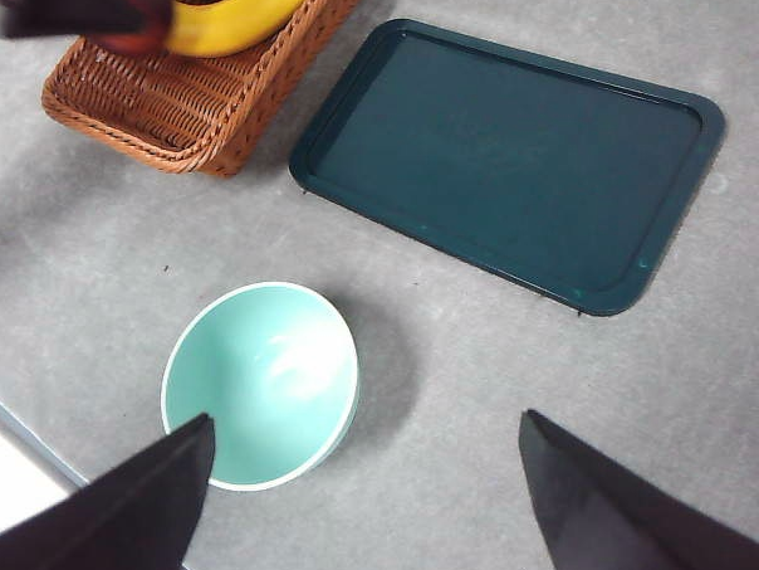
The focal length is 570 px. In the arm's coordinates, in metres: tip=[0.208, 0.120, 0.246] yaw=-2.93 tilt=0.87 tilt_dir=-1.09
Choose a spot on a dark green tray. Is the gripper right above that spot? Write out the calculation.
Dark green tray: at (508, 157)
Spot straight below the gripper: (487, 518)
Error right in the picture ≈ 0.036 m
Error up in the picture ≈ 0.229 m
Picture right, in the arm's axes = (cos(yaw), sin(yaw)) = (cos(-2.93), sin(-2.93)) = (-0.978, -0.210)
Picture up, in the arm's axes = (-sin(yaw), cos(yaw)) = (0.210, -0.978)
Move = error right * picture right + error up * picture up = 0.036 * (-0.978, -0.210) + 0.229 * (0.210, -0.978) = (0.013, -0.232) m
Goal = tip + move = (0.208, 0.120) + (0.013, -0.232) = (0.221, -0.112) m
Distance to move = sqrt(0.013^2 + (-0.232)^2) = 0.232 m
Lined up (within 0.02 m)? 0.232 >= 0.02, so no
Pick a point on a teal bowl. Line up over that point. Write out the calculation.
Teal bowl: at (262, 384)
Spot straight below the gripper: (487, 518)
Error right in the picture ≈ -0.140 m
Error up in the picture ≈ 0.085 m
Picture right, in the arm's axes = (cos(yaw), sin(yaw)) = (cos(-2.93), sin(-2.93)) = (-0.978, -0.210)
Picture up, in the arm's axes = (-sin(yaw), cos(yaw)) = (0.210, -0.978)
Move = error right * picture right + error up * picture up = -0.140 * (-0.978, -0.210) + 0.085 * (0.210, -0.978) = (0.155, -0.054) m
Goal = tip + move = (0.208, 0.120) + (0.155, -0.054) = (0.363, 0.066) m
Distance to move = sqrt(0.155^2 + (-0.054)^2) = 0.164 m
Already lined up (within 0.02 m)? 0.164 >= 0.02, so no
